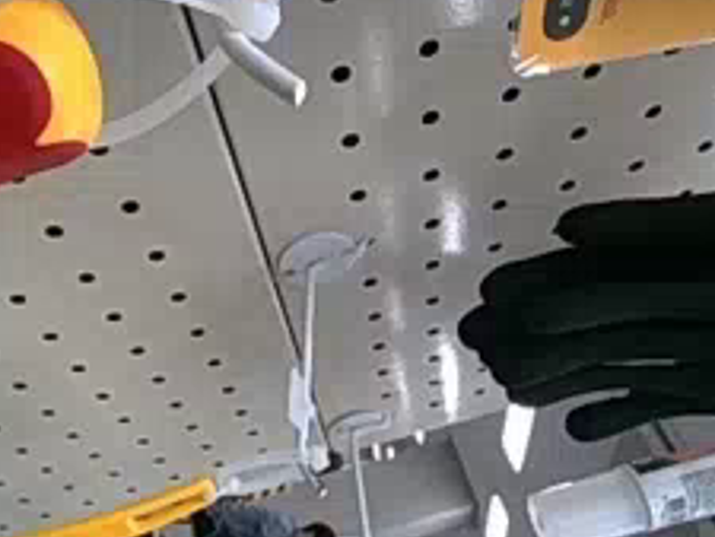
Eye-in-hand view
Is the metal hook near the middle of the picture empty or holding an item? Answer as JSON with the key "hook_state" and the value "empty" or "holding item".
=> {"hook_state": "empty"}
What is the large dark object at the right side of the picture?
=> It is a black glove.
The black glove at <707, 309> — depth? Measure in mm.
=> Close to 236 mm.
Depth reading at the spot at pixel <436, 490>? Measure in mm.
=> Approximately 4971 mm.
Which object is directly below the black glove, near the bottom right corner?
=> A white cylindrical object with a printed label is below the black glove.
